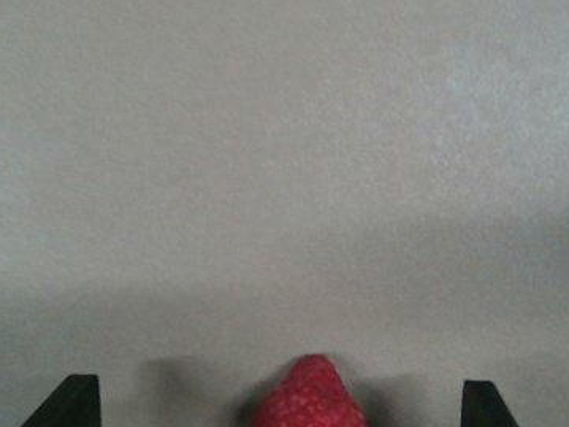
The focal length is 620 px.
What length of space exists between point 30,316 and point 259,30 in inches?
3.87

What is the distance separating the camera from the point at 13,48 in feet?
0.549

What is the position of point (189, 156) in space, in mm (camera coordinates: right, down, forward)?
(-26, -16, 169)

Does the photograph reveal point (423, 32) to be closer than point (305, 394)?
No

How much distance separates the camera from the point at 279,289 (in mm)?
170

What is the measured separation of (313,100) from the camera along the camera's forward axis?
17.1 cm

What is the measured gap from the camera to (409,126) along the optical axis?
17.2 centimetres

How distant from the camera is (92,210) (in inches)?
6.62

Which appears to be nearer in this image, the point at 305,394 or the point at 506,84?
the point at 305,394

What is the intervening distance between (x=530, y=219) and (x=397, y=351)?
54 millimetres

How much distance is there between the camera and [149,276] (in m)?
0.169

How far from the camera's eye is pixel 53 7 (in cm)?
16.8

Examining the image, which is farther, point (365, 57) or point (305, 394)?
point (365, 57)

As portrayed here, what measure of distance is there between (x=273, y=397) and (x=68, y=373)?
55 mm

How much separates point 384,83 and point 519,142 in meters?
0.043

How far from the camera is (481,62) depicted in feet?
0.568

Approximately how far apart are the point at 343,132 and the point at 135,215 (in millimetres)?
61

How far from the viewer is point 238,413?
0.170m

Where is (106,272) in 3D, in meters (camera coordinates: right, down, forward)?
(-0.047, 0.016, 0.168)

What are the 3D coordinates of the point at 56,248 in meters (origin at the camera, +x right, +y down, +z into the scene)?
(-0.061, 0.009, 0.168)

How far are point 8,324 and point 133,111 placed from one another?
0.065m
